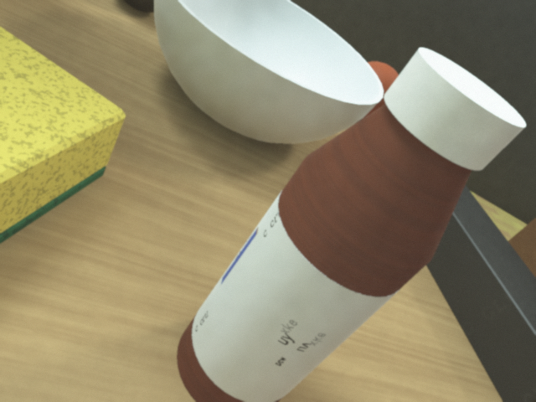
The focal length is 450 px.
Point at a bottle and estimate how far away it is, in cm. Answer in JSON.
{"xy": [344, 234], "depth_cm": 10.9}
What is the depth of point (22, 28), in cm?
27.4
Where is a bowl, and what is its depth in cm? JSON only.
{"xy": [256, 85], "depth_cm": 24.2}
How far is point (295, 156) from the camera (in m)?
0.328
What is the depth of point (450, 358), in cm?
24.8
